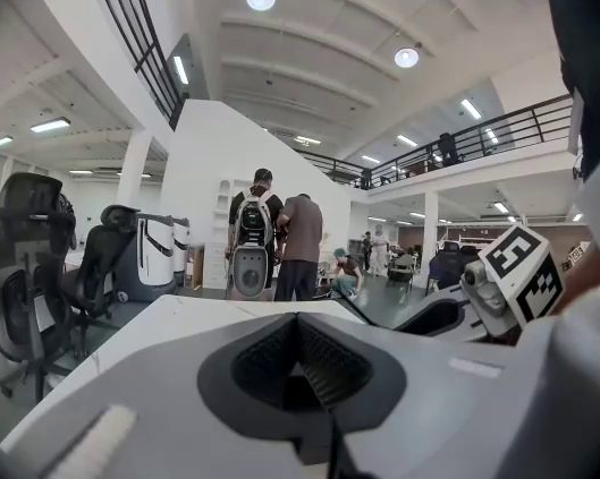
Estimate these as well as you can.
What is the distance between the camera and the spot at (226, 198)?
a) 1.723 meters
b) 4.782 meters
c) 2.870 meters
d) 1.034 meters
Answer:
c
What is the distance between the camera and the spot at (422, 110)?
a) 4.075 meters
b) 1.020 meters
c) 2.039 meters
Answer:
a
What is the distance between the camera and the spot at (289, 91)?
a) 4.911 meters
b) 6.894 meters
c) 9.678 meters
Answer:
a
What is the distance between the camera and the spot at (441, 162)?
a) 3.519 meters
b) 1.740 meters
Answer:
a
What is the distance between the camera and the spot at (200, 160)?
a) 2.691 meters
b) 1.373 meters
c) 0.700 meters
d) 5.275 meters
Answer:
a
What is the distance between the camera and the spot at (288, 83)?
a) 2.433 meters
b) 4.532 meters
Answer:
b
